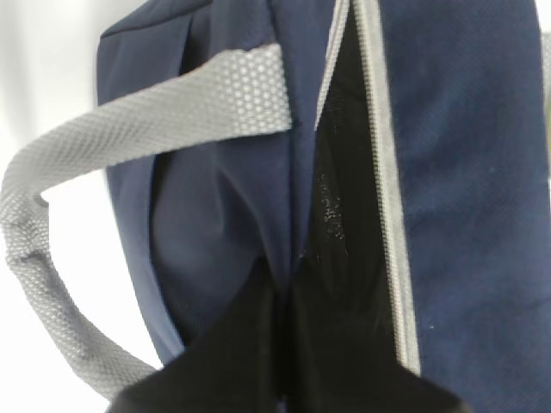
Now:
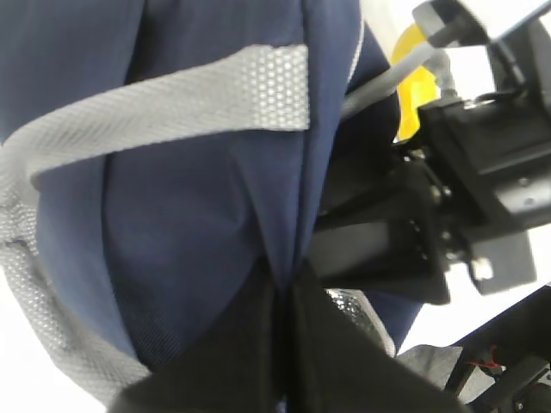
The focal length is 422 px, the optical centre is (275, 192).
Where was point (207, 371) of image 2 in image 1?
on the gripper
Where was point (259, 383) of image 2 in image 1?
on the gripper
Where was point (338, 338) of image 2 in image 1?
on the gripper
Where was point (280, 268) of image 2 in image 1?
on the gripper
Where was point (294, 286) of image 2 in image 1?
on the gripper
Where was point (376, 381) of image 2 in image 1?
on the gripper
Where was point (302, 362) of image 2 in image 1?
on the gripper
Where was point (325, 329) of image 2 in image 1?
on the gripper
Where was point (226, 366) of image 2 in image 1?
on the gripper
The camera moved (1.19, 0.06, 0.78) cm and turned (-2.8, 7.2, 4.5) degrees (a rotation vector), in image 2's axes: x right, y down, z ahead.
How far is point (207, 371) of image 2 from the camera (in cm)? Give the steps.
In image 1: it moves with the camera, so can't triangulate
Depth ≈ 6.5 cm
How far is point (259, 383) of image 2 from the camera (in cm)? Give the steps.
In image 1: it moves with the camera, so can't triangulate
Depth ≈ 6.1 cm
